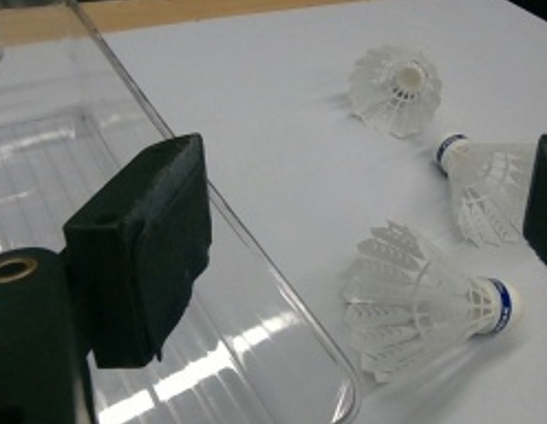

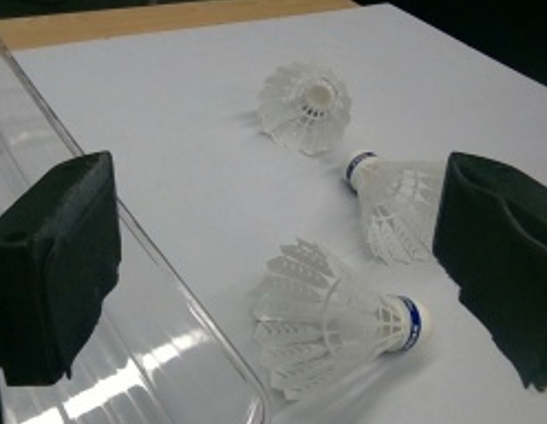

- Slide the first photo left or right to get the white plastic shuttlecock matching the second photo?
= left
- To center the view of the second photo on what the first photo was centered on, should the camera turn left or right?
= left
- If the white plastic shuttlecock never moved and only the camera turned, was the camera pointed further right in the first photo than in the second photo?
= no
